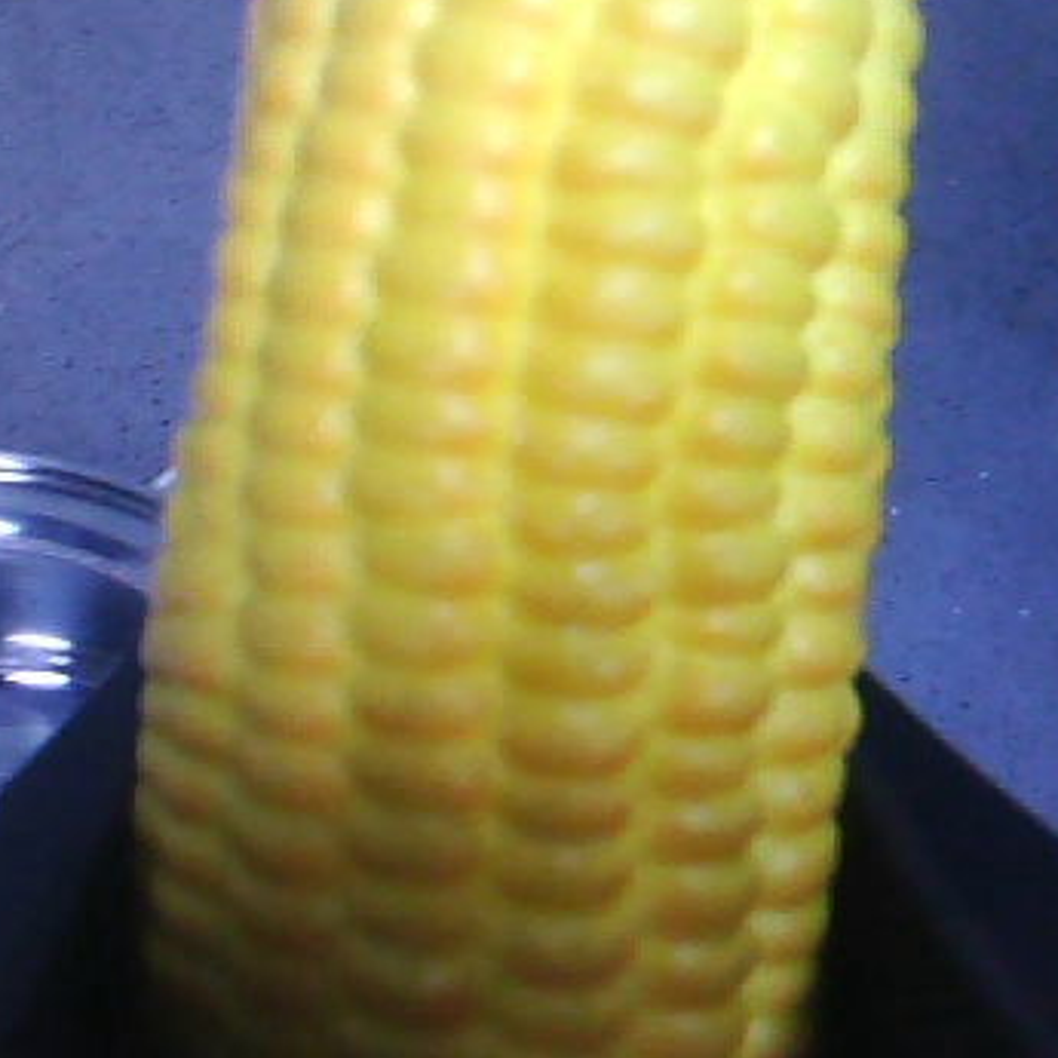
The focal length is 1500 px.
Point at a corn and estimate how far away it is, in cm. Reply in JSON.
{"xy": [498, 713], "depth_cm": 8.3}
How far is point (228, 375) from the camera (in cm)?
9.0
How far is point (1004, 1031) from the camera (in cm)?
6.8
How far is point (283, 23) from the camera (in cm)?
9.1
